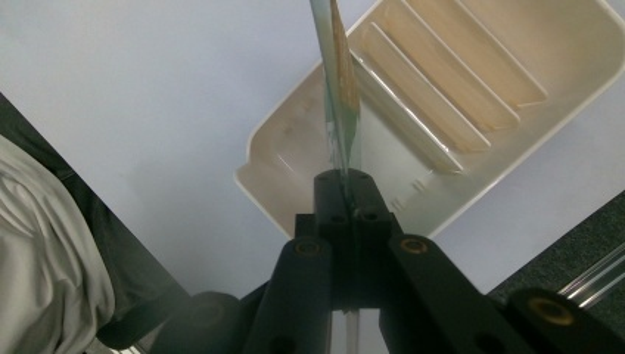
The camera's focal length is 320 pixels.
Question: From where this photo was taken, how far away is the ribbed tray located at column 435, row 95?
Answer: 259 mm

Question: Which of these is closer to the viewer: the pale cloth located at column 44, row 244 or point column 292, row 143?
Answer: point column 292, row 143

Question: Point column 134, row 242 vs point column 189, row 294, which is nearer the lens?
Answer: point column 189, row 294

